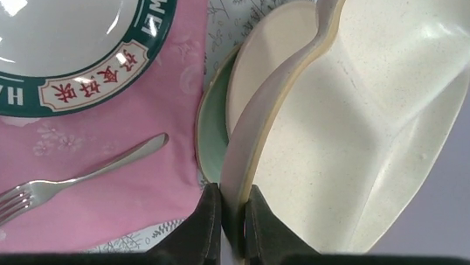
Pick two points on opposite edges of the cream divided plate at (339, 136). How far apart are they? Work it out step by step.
Actual size ≈ 18.6 cm
Edges: (241, 50), (457, 115)
Size in pixels = √((457 − 241)² + (115 − 50)²) = 226 px
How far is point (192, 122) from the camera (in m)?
0.336
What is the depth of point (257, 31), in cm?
33.3
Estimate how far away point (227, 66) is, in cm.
33.3
